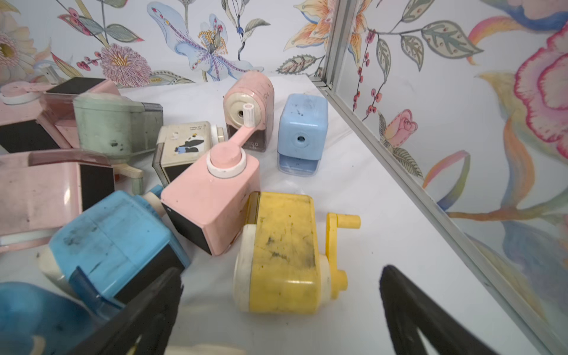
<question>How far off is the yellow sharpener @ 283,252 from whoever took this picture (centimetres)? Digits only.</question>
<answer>14.4</answer>
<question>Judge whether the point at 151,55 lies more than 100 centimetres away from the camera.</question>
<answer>no</answer>
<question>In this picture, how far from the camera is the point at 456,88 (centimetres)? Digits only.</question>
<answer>25.3</answer>
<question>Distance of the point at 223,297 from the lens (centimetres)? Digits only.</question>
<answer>16.2</answer>
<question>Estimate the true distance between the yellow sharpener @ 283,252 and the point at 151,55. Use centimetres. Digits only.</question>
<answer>46.4</answer>
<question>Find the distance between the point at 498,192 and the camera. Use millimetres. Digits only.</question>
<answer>223</answer>
